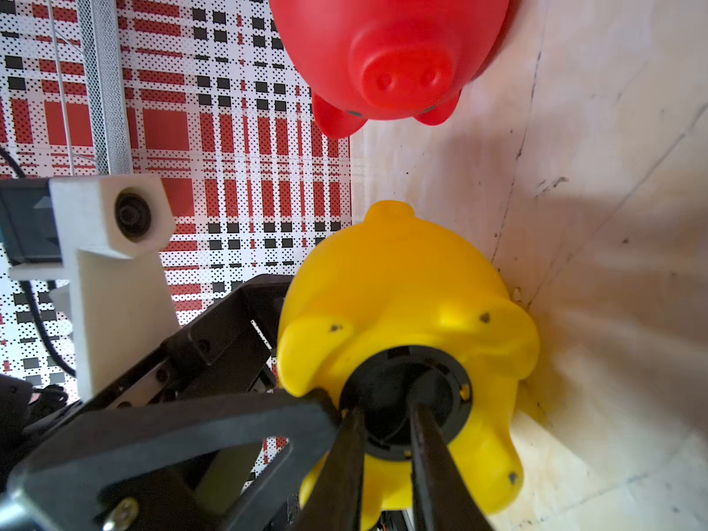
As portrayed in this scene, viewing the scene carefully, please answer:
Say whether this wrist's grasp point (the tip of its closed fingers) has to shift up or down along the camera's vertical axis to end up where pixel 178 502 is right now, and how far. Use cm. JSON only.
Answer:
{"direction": "down", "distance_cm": 2.1}

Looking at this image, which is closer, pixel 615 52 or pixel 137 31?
pixel 615 52

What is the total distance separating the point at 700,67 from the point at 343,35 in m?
0.10

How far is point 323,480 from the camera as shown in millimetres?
69

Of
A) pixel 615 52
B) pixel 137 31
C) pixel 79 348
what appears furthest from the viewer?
pixel 137 31

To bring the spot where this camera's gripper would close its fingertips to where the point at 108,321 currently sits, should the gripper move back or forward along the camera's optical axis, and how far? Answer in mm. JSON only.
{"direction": "forward", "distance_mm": 40}

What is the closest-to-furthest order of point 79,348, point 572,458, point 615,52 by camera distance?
point 615,52, point 572,458, point 79,348

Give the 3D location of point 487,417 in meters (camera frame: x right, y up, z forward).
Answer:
(0.045, -0.047, 0.096)

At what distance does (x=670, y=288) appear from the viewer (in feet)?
0.22

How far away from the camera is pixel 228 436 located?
91 millimetres

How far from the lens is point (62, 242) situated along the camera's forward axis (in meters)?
0.12

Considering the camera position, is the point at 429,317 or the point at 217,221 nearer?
the point at 429,317

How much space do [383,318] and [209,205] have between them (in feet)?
2.06

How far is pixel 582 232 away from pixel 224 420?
0.407 ft

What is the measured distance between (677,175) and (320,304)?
0.312 ft

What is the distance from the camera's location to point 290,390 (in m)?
0.09

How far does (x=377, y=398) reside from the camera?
3.78 inches

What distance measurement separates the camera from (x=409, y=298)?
0.275 ft

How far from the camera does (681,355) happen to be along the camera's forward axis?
0.07 m

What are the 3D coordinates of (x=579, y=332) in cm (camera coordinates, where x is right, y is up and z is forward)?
(7.8, -2.2, 9.5)

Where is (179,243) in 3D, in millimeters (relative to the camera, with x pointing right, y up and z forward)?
(-338, 41, 621)

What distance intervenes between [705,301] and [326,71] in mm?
140

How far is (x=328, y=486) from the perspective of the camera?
0.220 feet

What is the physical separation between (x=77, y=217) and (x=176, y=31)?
2.101 ft

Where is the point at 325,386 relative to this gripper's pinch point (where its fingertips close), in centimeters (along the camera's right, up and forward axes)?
(-1.9, 1.5, -0.4)

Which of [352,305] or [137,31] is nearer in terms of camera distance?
[352,305]

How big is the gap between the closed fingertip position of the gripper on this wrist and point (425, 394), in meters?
0.02
